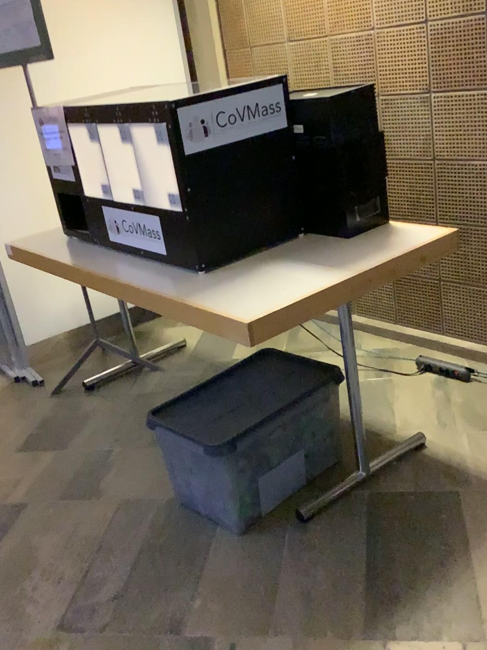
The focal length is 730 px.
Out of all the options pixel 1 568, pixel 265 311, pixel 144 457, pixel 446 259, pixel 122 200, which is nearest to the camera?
pixel 265 311

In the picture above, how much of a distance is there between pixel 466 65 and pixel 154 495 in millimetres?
1870

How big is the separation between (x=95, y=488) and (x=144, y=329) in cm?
130

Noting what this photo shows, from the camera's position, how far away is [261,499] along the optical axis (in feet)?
7.50

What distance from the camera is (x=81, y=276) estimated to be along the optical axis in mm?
2516

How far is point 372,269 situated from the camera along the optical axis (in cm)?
209

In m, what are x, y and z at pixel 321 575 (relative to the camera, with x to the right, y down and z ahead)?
(0.21, 0.69, 2.01)

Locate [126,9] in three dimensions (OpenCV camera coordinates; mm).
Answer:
(-568, -1532, 3574)

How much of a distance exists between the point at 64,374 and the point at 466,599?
2.25m

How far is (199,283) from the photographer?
216 centimetres

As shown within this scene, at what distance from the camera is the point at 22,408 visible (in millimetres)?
3281

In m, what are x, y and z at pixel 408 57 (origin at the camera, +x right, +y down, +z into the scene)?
(0.62, -1.01, 2.81)

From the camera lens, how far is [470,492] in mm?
2258

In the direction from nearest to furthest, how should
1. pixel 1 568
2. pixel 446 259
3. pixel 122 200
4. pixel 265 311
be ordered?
pixel 265 311 < pixel 1 568 < pixel 122 200 < pixel 446 259

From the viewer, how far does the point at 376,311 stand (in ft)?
11.3

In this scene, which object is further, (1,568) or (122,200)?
(122,200)

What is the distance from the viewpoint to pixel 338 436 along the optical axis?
2468 mm

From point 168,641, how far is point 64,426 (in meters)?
1.37

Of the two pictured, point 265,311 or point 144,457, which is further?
point 144,457

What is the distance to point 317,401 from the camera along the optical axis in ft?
7.73

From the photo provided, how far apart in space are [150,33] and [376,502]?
102 inches

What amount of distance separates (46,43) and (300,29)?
3.50 feet
